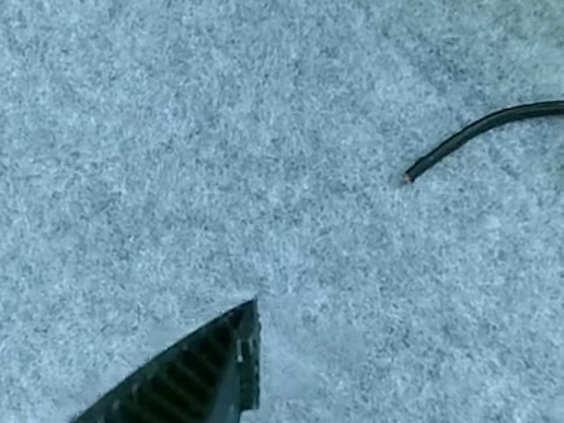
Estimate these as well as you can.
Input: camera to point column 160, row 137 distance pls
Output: 22.2 cm
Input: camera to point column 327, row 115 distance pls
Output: 21.2 cm
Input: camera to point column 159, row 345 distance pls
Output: 21.0 cm
